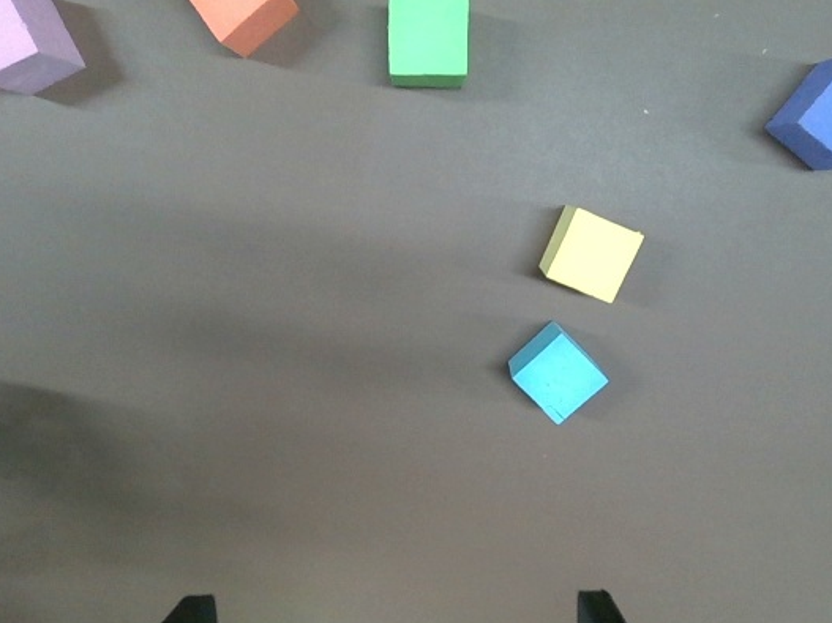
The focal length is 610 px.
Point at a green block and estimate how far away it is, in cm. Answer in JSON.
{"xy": [427, 32], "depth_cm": 45.5}
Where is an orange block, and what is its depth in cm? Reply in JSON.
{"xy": [240, 21], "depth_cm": 46.0}
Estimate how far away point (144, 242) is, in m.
0.571
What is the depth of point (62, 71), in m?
0.521
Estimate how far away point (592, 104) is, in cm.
51.7
